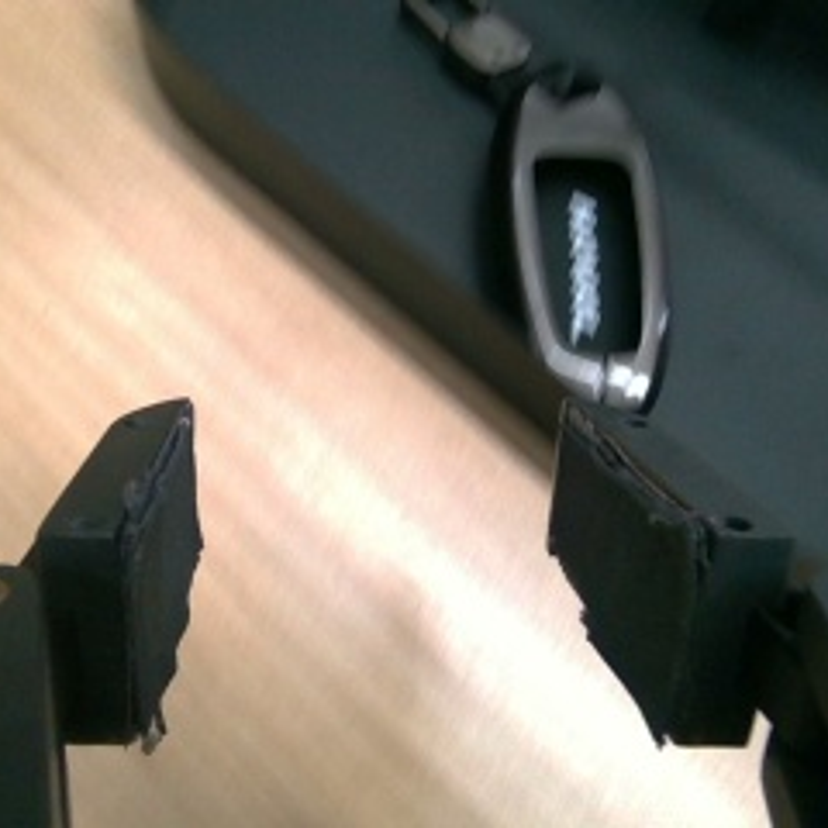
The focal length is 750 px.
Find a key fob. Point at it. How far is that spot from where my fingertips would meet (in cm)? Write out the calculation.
Where the fingertips would meet: at (372, 457), depth: about 11.2 cm
Key fob: at (570, 163), depth: about 18.6 cm
Forward = object depth - fingertip depth = 18.6 - 11.2 = 7.4 cm
Right of the fingertips: about 5.5 cm
Down from the fingertips: about -6.9 cm
Distance = sqrt(forward^2 + right^2 + down^2) = sqrt(7.4^2 + 5.5^2 + (-6.9)^2) = 11.5 cm
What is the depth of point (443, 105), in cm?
21.1
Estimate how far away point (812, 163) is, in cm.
20.5
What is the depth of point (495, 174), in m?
0.187
